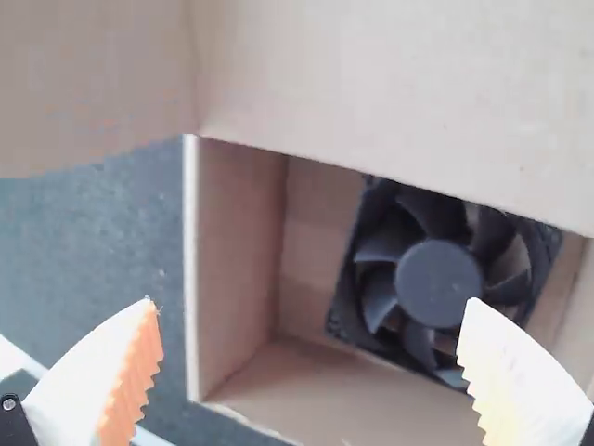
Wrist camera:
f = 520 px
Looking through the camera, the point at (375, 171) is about 16 cm away.
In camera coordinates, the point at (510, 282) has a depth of 23 cm.
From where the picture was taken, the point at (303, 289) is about 29 cm away.
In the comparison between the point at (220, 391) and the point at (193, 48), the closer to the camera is the point at (193, 48).
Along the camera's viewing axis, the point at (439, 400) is 26 cm out.
